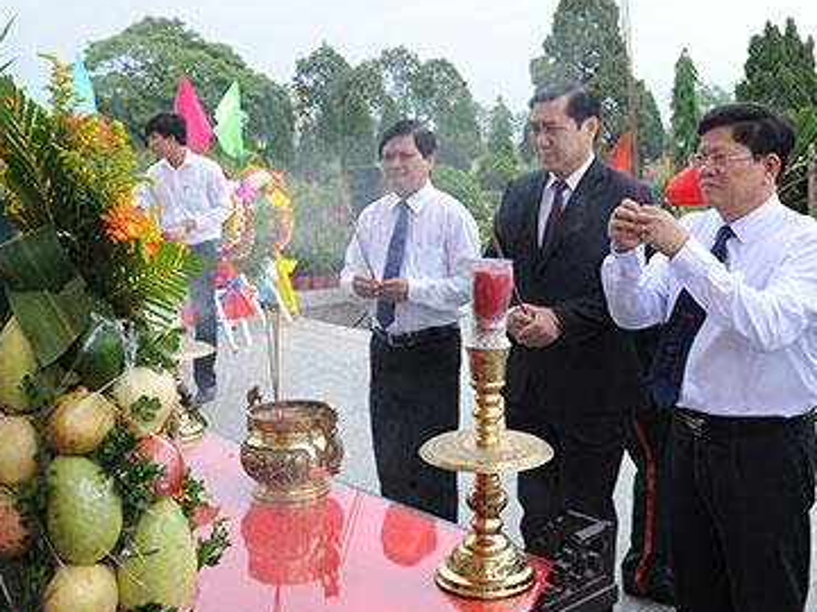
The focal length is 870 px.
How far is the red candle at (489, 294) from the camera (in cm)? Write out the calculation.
Endpoints: (490, 262), (489, 326)
Actual size ≈ 12.5 cm
Apparent size = sqrt((490 - 489)^2 + (326 - 262)^2) = 64 px
Depth = focal length * actual size / apparent size = 870 * 12.5 / 64 = 169.9 cm
